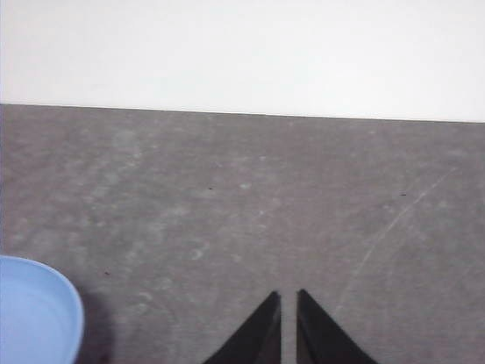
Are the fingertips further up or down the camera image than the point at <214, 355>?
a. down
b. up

b

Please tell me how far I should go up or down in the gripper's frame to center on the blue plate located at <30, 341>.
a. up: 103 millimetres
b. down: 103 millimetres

b

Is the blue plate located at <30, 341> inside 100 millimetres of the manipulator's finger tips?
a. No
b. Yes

a

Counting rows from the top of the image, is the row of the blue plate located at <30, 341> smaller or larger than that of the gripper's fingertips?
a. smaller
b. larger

b

